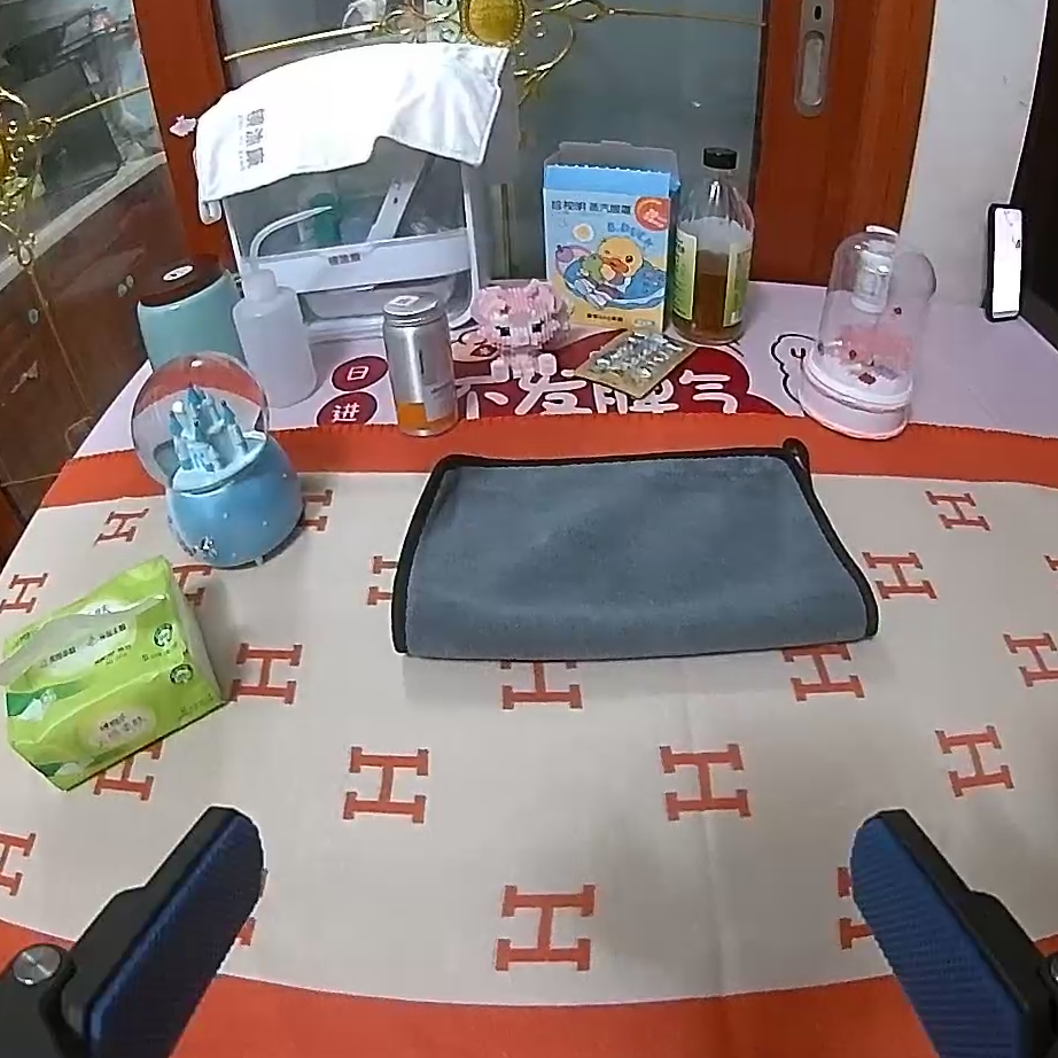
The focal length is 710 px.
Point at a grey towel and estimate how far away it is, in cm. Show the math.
Pixel: (632, 555)
Endpoints: (397, 565), (842, 544)
Apparent span = √((842 − 397)² + (565 − 544)²) = 445 px
Real span ≈ 29.4 cm
Distance = focal length × real span ÷ apparent span = 710 × 29.4 ÷ 445 = 46.9 cm
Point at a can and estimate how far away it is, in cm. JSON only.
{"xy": [420, 365], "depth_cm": 52.0}
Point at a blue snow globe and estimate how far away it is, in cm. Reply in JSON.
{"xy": [220, 475], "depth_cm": 43.3}
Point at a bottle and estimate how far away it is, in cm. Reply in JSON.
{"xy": [713, 251], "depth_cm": 57.6}
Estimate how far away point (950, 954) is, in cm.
7.6
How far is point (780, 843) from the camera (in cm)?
34.4
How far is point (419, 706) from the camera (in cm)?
40.5
